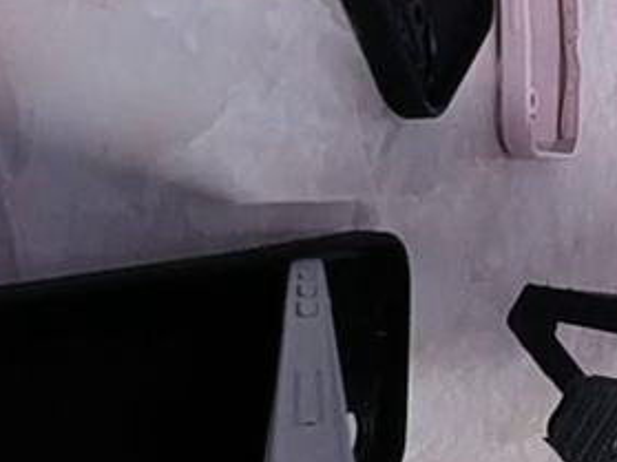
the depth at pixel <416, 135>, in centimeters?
It's 24.4 centimeters away.
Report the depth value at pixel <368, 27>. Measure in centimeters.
Approximately 21.1 centimeters.
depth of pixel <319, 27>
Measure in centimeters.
20.0 centimeters.
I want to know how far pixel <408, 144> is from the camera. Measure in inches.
Around 9.4 inches.
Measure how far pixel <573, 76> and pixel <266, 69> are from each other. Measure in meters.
My estimate is 0.213 meters.
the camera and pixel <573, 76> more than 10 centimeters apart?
yep
